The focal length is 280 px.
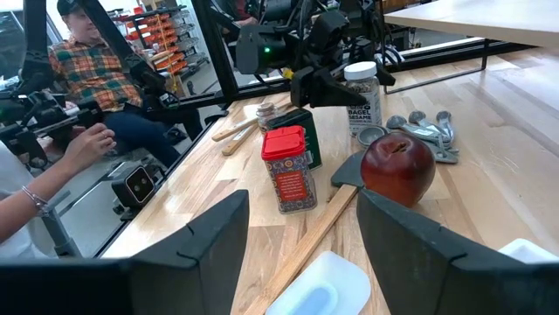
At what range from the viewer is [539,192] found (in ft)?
0.87

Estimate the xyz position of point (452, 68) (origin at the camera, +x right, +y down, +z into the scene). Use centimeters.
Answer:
(37.1, -19.2, 60.1)

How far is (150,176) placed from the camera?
0.45m

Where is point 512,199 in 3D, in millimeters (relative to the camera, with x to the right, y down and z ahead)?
(221, 39, 267)

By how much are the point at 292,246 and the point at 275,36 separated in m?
0.29

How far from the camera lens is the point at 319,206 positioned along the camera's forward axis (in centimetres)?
33.3

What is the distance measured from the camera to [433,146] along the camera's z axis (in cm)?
35.9

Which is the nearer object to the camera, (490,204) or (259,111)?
(490,204)

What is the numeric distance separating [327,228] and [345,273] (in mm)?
56

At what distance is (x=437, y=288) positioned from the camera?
62 millimetres

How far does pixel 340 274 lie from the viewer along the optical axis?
0.788 ft

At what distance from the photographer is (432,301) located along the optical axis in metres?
0.06

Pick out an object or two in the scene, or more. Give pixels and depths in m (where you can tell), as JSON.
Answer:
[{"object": "dark-red apple", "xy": [397, 166], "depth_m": 0.252}, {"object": "person", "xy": [83, 61]}]

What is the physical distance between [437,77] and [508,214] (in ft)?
1.36

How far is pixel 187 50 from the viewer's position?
4068mm

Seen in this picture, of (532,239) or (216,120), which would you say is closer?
(532,239)

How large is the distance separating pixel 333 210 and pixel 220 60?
586 mm

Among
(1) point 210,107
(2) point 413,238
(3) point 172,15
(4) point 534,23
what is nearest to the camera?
(2) point 413,238
